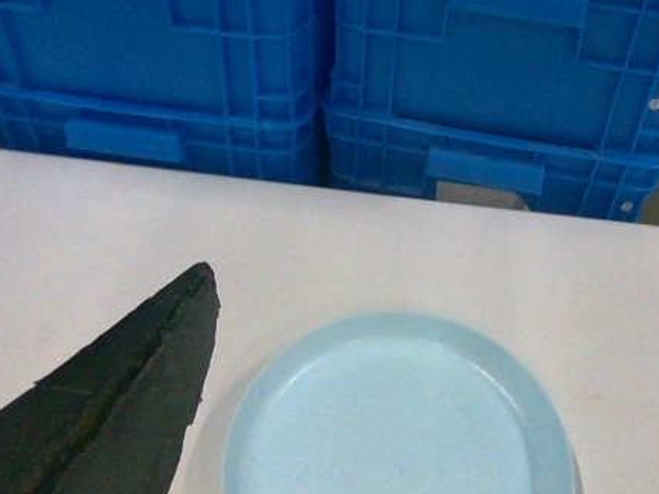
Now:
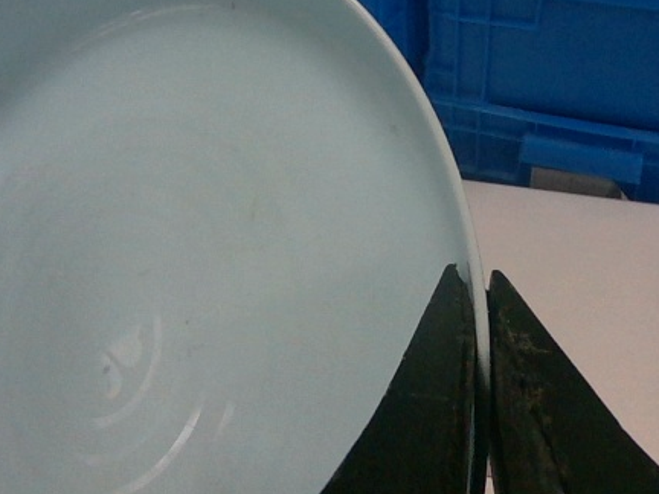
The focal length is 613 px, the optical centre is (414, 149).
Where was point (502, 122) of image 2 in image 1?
[409, 135]
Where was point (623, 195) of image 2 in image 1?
[526, 207]
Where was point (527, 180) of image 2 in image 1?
[432, 194]
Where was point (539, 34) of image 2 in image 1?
[445, 47]
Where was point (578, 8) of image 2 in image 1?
[483, 22]
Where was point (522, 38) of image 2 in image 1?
[429, 51]
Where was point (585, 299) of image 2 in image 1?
[493, 306]
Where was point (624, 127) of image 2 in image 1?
[526, 139]
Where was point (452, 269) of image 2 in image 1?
on the gripper
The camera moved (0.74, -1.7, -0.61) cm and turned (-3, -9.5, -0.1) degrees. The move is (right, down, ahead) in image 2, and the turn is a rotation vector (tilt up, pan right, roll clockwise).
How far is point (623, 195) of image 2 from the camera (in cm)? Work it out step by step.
Same point in image 1: (526, 207)
Lens distortion: small
With the camera's turn undone = (526, 207) rotated by (3, 9.5, 0.1) degrees = (635, 177)
Shift in y = 177 - 195 = -18 px
Pixels from centre = 177 - 149 = 28 px
Depth = (focal length * move down - pixels from centre * move ahead) / shift = (613 * (-1.7) - 28 * (-0.61)) / (-18) = (-1042.1 - (-17.08)) / (-18) = -1025.02 / (-18) = 56.9 cm
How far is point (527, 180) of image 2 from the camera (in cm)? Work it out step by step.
Same point in image 1: (432, 194)
Lens distortion: small
With the camera's turn undone = (432, 194) rotated by (3, 9.5, 0.1) degrees = (535, 162)
Shift in y = 162 - 180 = -18 px
Pixels from centre = 162 - 149 = 13 px
Depth = (focal length * move down - pixels from centre * move ahead) / shift = (613 * (-1.7) - 13 * (-0.61)) / (-18) = (-1042.1 - (-7.93)) / (-18) = -1034.17 / (-18) = 57.5 cm
